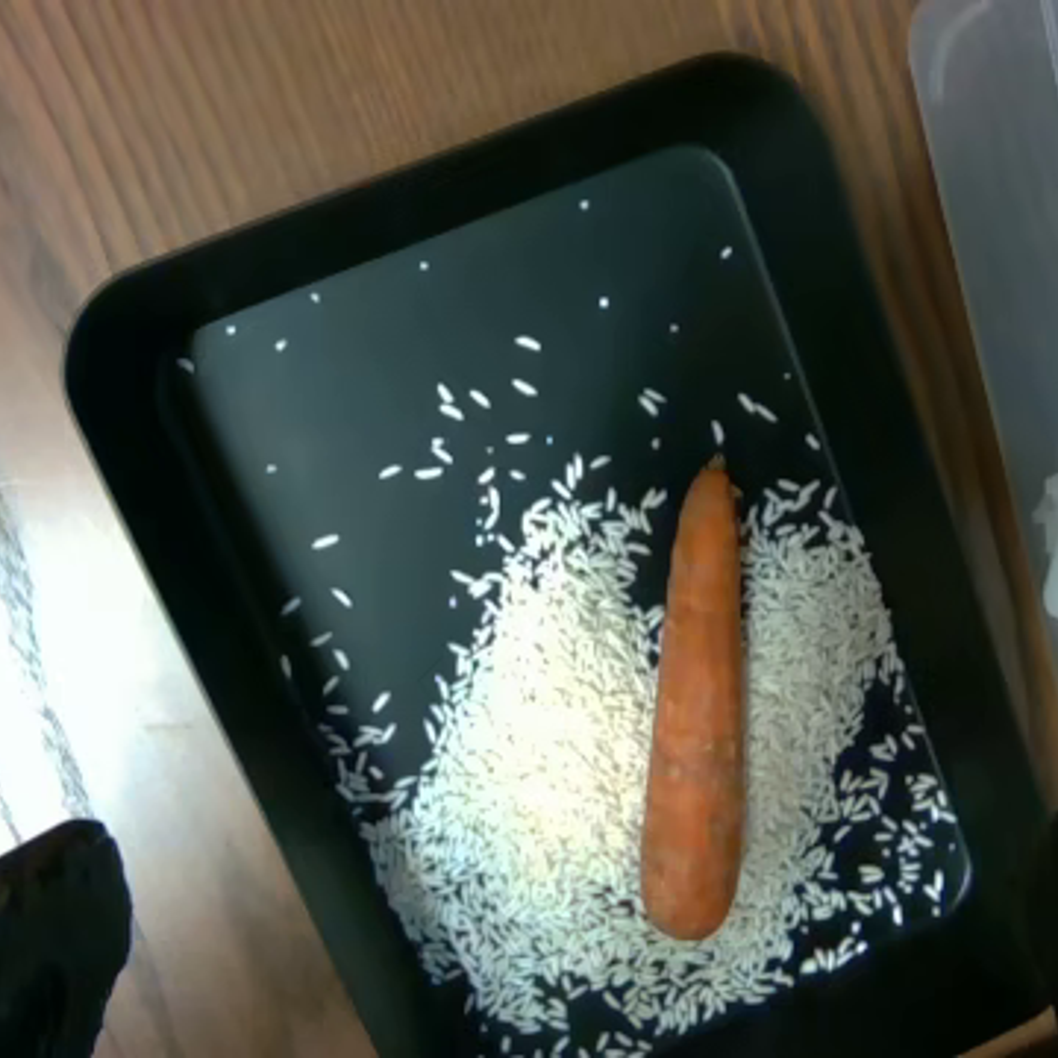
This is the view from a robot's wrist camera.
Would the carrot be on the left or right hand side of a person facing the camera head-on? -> left
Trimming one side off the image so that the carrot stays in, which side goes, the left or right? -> left
